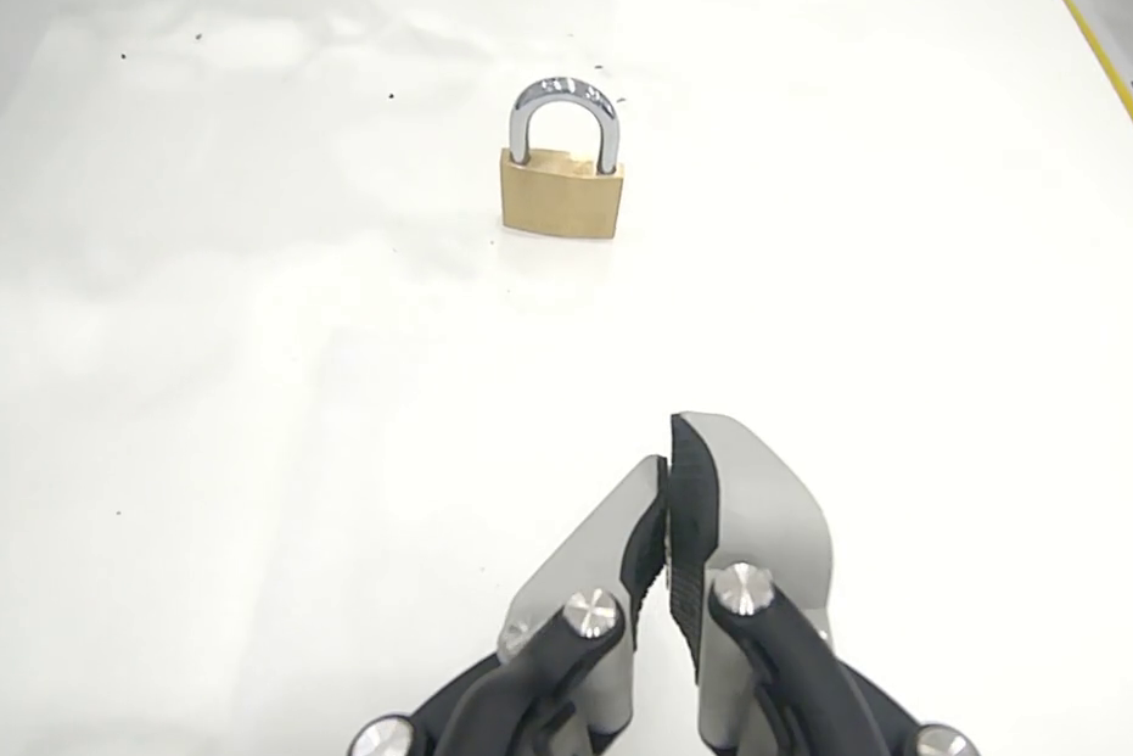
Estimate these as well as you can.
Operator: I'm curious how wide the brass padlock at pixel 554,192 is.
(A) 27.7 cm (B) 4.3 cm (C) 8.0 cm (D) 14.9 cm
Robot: (B) 4.3 cm
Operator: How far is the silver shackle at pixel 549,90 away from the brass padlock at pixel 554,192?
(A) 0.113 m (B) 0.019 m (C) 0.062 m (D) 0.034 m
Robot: (D) 0.034 m
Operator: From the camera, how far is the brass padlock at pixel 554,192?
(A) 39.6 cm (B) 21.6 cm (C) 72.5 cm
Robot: (B) 21.6 cm
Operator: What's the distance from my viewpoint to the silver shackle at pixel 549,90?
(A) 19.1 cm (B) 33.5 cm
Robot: (A) 19.1 cm
